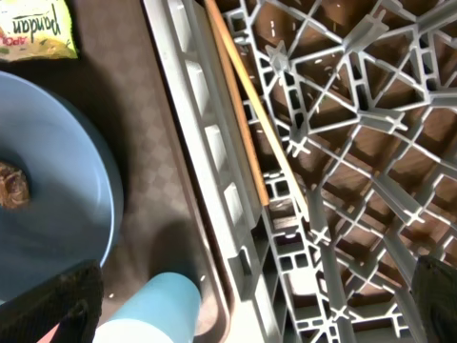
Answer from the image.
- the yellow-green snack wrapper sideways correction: 21.4 centimetres to the left
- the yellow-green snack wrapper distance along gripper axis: 21.5 centimetres
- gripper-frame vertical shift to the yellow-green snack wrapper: 7.1 centimetres up
